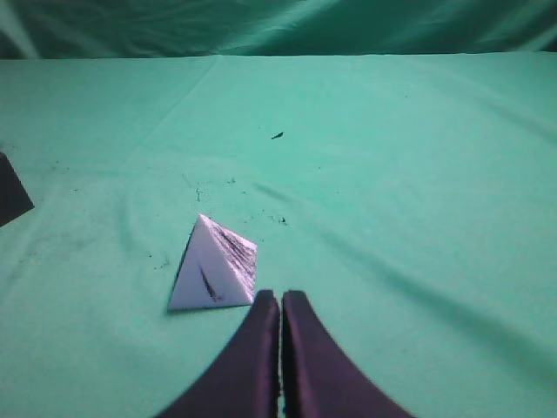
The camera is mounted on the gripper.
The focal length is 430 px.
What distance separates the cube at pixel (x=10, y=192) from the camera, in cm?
about 38.7 centimeters

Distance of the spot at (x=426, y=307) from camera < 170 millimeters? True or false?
false

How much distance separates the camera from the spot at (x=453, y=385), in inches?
about 9.0 inches

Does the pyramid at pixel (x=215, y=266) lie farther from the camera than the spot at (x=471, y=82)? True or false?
false

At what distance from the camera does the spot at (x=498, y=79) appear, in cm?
about 50.7 centimeters

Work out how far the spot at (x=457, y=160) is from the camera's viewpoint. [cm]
about 38.6 centimeters

